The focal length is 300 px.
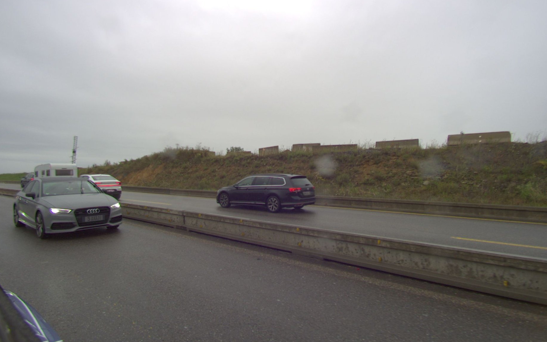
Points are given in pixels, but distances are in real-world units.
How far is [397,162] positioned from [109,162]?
51.1 m

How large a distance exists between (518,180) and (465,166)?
9.62 ft

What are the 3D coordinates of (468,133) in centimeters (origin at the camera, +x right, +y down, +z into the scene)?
(1349, -251, 2077)

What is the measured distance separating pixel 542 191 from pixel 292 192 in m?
12.3

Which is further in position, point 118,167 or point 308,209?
point 118,167

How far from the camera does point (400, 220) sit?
30.1 feet

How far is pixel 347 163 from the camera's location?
21.4 metres

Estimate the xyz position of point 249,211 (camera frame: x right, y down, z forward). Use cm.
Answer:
(-95, 157, 1183)

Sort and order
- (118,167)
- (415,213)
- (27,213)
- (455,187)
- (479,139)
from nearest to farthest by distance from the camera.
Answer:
(27,213)
(415,213)
(455,187)
(479,139)
(118,167)

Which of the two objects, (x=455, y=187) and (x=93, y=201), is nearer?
(x=93, y=201)

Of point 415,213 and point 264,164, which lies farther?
point 264,164

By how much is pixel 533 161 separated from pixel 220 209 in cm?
1690

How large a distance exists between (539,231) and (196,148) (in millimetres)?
32222

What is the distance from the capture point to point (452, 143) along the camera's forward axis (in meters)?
21.0

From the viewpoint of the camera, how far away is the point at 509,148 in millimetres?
18016

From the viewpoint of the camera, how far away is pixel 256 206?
1169 centimetres

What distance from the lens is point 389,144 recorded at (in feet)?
81.0

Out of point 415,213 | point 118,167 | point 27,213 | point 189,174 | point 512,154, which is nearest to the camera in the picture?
point 27,213

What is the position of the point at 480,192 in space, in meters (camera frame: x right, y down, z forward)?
(10.74, 1.09, 15.63)

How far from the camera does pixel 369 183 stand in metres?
18.9

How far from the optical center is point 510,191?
15.2m

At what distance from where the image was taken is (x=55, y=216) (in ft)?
23.5

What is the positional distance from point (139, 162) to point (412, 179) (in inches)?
1606
